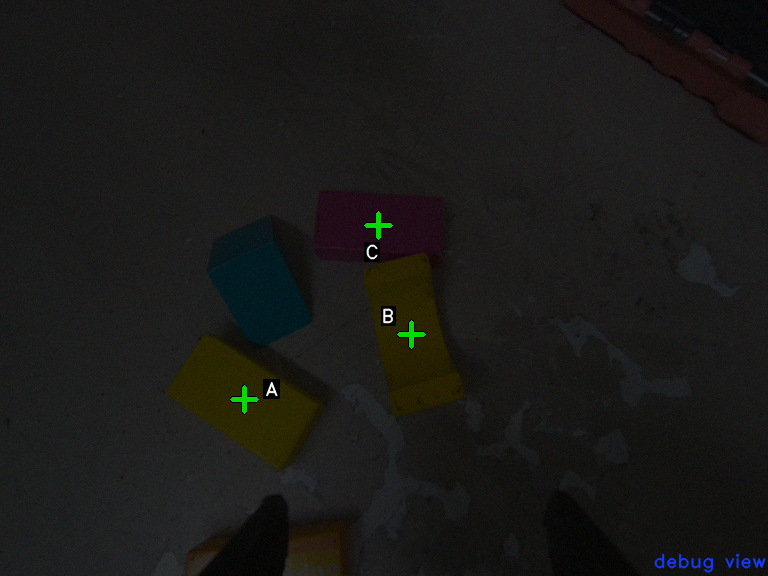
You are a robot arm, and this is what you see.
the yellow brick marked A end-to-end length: 59 millimetres.
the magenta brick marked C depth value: 181 millimetres.
